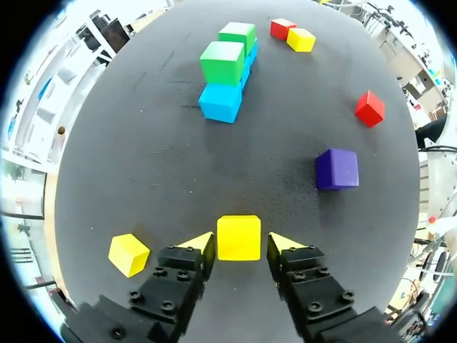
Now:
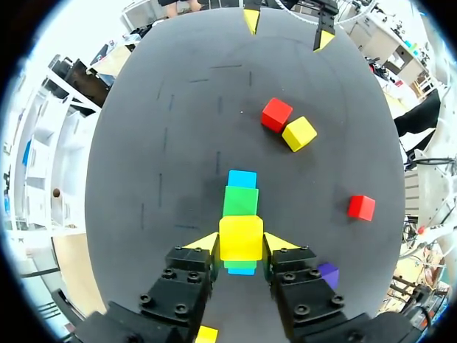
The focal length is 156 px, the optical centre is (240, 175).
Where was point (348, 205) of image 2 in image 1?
[355, 108]
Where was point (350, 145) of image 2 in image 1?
[353, 71]
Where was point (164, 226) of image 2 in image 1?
[154, 84]
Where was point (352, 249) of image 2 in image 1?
[368, 164]
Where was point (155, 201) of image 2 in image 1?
[158, 67]
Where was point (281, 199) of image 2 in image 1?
[279, 73]
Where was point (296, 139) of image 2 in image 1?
[297, 35]
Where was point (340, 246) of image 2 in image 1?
[351, 147]
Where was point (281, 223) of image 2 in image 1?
[277, 90]
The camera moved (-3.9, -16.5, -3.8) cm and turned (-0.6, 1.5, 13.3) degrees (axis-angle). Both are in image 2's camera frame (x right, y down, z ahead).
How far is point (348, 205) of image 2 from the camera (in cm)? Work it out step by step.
Same point in image 1: (355, 108)
Lens distortion: too large to triangulate
Depth ~ 18.9 cm
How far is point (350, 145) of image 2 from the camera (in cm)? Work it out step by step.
Same point in image 1: (353, 71)
Lens distortion: too large to triangulate
Depth ~ 20.2 cm
